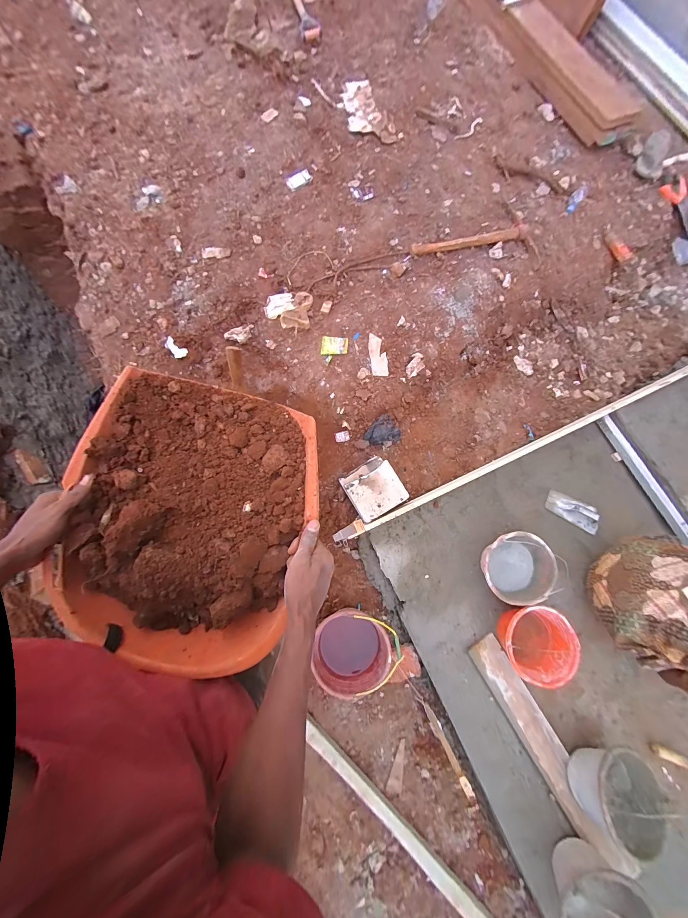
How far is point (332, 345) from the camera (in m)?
1.407
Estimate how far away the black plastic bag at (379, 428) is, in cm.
138.0
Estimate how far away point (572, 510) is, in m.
1.279
